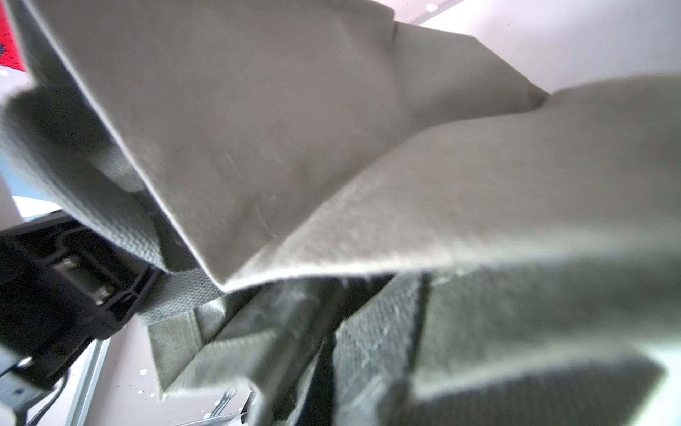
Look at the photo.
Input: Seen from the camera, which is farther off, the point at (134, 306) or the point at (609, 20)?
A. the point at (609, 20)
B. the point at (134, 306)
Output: A.
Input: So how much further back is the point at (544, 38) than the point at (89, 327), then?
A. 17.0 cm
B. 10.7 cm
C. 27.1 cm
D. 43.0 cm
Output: A.
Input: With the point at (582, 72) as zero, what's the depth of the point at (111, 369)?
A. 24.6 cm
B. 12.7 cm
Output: A.
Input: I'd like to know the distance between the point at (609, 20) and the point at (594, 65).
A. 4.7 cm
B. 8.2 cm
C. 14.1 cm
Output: A.
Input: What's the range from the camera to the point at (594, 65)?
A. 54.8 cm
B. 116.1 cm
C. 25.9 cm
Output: C.
